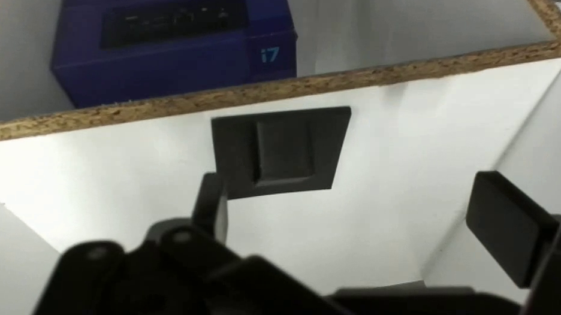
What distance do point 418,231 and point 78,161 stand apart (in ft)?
0.749

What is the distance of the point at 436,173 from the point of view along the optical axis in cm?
26.0

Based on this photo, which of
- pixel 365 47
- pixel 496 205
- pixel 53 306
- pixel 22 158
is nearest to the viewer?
pixel 53 306

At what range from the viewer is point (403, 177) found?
0.260 metres

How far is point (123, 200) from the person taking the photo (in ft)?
0.784

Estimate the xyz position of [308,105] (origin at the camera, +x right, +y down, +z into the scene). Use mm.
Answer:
(13, -24, 201)

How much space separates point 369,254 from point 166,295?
25.9 centimetres

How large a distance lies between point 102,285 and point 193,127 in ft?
0.389

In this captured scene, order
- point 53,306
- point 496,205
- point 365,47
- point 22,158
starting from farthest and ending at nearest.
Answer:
point 365,47
point 22,158
point 496,205
point 53,306

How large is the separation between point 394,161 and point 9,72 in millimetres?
237

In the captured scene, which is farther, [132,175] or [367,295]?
[132,175]

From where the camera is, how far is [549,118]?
0.219 m

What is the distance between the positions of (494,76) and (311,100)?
0.280 ft

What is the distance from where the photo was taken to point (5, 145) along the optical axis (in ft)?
0.653

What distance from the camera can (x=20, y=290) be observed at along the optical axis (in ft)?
0.752

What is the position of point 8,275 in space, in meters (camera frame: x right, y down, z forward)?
(-0.141, 0.061, 0.223)

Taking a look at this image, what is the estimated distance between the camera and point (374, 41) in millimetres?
388

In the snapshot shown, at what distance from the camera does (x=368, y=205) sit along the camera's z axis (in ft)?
0.916

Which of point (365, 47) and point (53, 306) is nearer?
point (53, 306)

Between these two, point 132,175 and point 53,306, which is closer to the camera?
point 53,306

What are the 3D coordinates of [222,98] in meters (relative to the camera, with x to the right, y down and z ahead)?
(-0.026, -0.026, 0.198)

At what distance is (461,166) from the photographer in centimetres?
25.8

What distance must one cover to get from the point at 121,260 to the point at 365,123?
14.7cm
